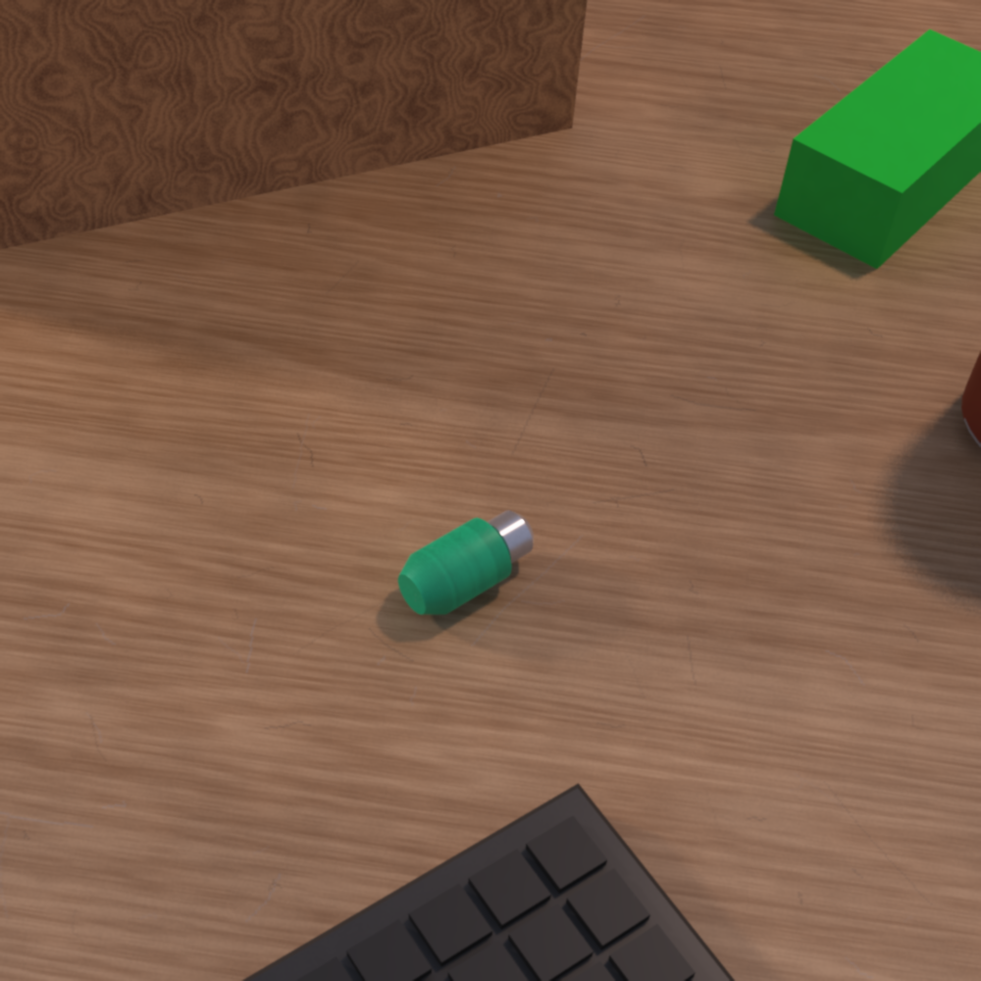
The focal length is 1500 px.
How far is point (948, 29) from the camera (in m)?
0.732
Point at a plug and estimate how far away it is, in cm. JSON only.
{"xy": [464, 563], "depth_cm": 46.9}
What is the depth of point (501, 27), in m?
0.606
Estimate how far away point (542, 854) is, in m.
0.409
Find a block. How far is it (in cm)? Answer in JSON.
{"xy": [888, 152], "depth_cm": 59.6}
